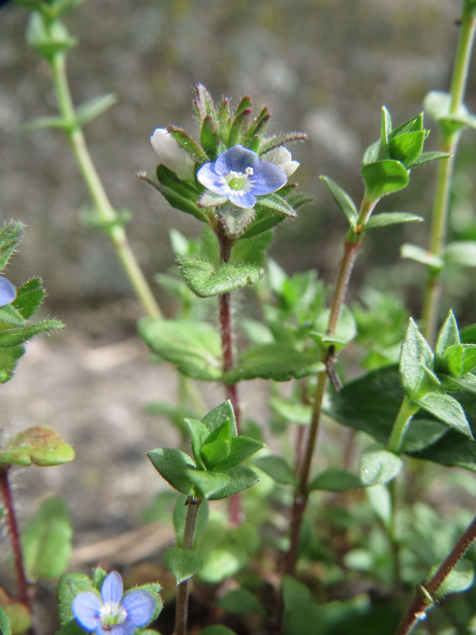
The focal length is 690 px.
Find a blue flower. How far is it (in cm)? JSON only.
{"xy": [238, 178], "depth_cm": 3.2}
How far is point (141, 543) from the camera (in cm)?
5.2
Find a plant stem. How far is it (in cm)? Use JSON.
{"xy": [322, 380], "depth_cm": 3.7}
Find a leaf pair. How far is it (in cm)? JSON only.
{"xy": [209, 458], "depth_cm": 3.0}
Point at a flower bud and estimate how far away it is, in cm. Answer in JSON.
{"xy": [172, 153], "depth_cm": 3.3}
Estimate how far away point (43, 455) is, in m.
0.033
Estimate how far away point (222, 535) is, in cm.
4.2
